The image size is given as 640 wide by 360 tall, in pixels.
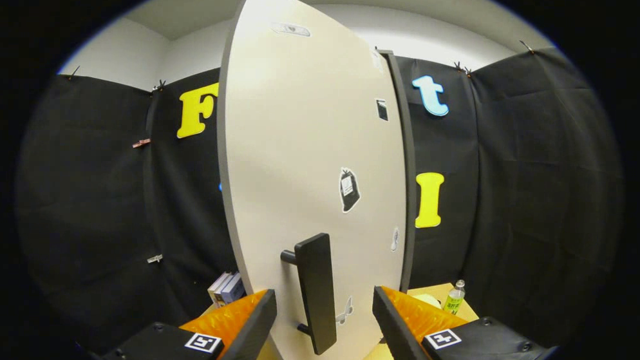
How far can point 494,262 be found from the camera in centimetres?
72.2

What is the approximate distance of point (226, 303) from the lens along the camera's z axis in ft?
1.66

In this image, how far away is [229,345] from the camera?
0.201ft

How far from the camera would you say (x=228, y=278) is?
1.973 feet

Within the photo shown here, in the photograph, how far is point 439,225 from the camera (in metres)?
0.92

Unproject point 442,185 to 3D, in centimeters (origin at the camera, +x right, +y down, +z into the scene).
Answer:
(59.2, 1.5, 90.2)

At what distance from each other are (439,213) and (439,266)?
351 mm

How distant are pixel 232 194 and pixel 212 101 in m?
0.93

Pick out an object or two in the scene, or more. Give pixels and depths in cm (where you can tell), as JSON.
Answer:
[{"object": "small green-labelled bottle", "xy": [455, 297], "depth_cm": 46.2}, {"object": "shoe cabinet door", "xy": [298, 158]}]

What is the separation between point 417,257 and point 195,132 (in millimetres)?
1282

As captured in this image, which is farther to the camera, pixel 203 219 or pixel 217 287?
pixel 203 219

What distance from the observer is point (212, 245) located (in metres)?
0.84

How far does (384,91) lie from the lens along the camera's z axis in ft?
1.11

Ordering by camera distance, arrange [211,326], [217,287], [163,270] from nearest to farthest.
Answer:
[211,326], [217,287], [163,270]

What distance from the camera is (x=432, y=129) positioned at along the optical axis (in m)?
0.89

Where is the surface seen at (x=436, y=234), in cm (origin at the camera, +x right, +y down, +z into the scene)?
(59.4, 30.0, 91.7)

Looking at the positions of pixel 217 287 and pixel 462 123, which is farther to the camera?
pixel 462 123

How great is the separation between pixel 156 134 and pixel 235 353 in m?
1.16
